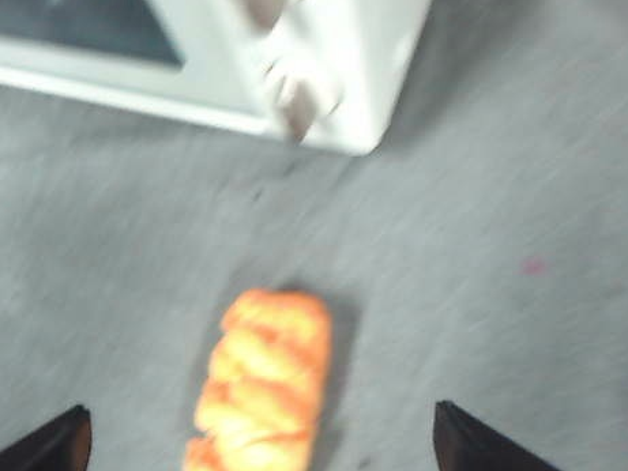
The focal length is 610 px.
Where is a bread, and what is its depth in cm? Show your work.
Position in the image: (260, 400)
Opposite edges: (203, 388), (320, 414)
Size in pixels = sqrt((320 - 203)^2 + (414 - 388)^2) = 120 px
True size ≈ 5.9 cm
Depth = focal length * true size / size in pixels = 610 * 5.9 / 120 = 30.0 cm
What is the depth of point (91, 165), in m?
0.41
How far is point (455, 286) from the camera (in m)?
0.32
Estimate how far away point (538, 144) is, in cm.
33.7
